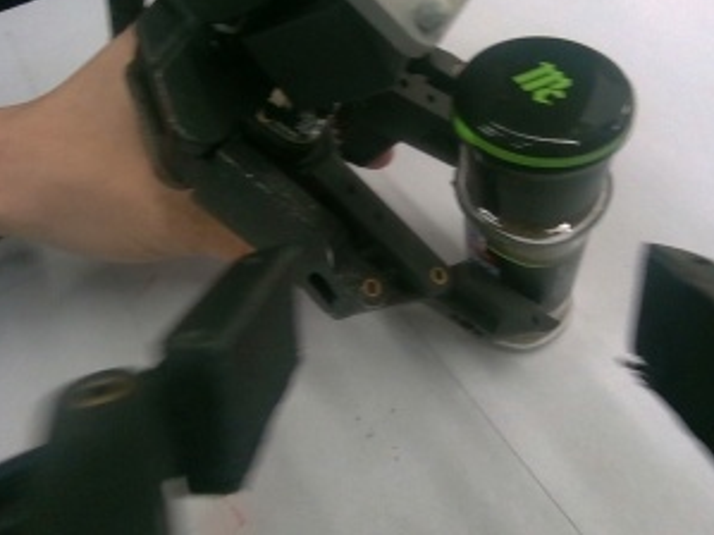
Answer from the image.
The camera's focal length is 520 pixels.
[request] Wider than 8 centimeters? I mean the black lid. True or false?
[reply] false
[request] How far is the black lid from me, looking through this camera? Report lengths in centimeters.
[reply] 11.2 centimeters
